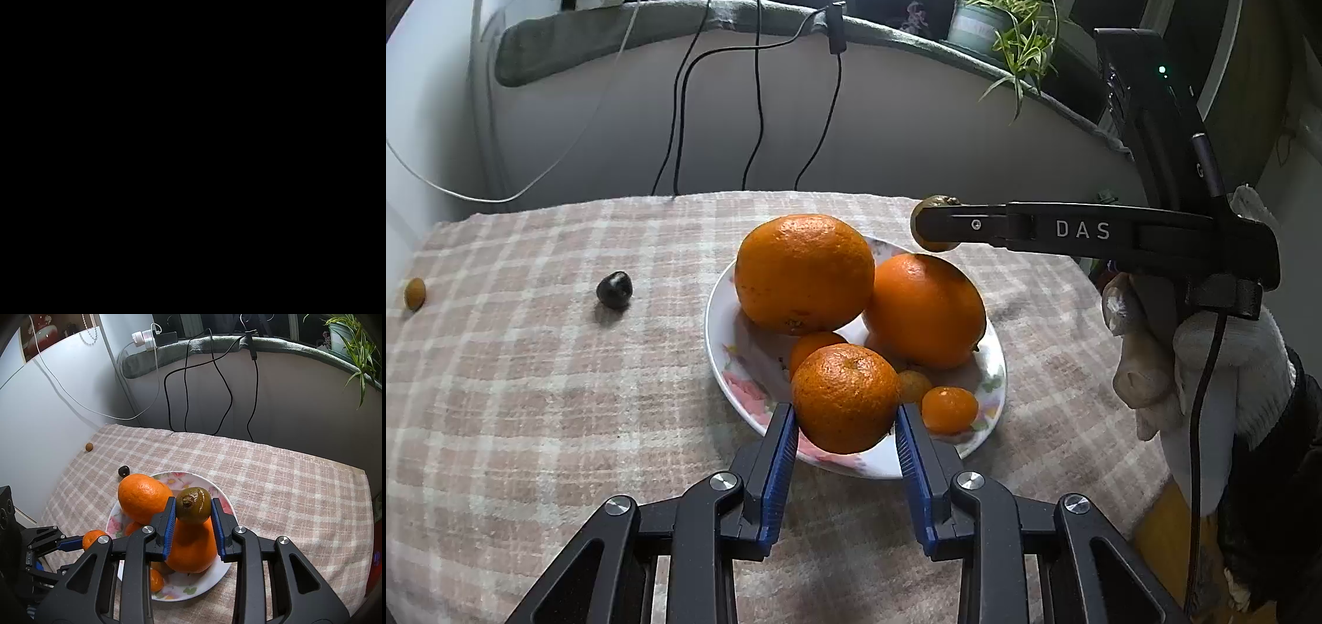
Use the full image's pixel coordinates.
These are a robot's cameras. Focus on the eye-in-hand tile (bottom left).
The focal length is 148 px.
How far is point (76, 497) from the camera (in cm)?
26.6
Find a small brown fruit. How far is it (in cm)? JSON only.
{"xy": [89, 447], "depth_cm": 37.6}
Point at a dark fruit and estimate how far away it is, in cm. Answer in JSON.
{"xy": [124, 471], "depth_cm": 26.9}
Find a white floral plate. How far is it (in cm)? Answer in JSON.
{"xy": [218, 491], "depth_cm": 18.4}
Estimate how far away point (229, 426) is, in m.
0.424
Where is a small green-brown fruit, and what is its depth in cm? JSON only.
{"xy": [194, 504], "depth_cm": 10.8}
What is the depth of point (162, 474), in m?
0.221
